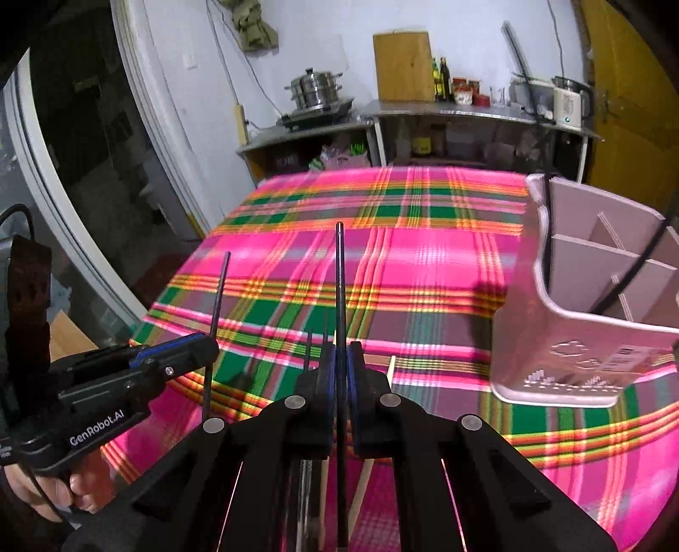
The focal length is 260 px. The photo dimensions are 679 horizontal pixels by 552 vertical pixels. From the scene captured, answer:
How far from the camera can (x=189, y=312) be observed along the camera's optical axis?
0.32 meters

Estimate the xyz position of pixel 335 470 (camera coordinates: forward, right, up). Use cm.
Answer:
(16.0, -0.2, -13.8)

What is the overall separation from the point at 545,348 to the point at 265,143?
1.39m

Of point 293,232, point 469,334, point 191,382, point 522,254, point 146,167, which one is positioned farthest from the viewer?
point 146,167

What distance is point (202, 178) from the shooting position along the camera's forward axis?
1087mm

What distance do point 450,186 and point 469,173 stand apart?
3.31 inches

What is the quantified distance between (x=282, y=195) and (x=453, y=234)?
361mm

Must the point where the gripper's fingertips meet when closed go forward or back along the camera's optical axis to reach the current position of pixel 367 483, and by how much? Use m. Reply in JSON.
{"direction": "forward", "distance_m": 0.019}

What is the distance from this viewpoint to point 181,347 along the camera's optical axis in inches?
5.21

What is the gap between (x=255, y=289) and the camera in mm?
322

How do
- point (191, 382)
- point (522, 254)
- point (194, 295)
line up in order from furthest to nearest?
point (194, 295) > point (191, 382) > point (522, 254)

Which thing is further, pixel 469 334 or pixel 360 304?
pixel 360 304

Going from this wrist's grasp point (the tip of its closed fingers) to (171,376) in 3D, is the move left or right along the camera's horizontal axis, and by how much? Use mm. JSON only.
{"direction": "left", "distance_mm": 96}

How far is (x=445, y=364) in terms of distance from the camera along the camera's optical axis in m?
0.20

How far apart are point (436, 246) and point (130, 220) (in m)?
3.25

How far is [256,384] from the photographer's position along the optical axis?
0.23m

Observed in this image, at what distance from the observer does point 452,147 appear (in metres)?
1.20

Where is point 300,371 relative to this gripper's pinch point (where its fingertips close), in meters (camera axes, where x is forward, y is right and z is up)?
(0.100, -0.035, -0.042)

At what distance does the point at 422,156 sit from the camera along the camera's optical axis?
129.7cm

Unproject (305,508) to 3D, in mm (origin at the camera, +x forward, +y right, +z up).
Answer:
(139, -24, -164)

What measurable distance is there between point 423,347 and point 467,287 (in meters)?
0.09

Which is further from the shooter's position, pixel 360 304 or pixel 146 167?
pixel 146 167

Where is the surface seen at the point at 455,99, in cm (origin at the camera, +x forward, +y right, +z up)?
(99.3, 60.9, 96.3)

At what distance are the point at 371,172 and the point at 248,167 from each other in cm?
108.3

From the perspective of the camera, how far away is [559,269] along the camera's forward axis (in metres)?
0.12

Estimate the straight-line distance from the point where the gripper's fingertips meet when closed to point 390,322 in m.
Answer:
0.12
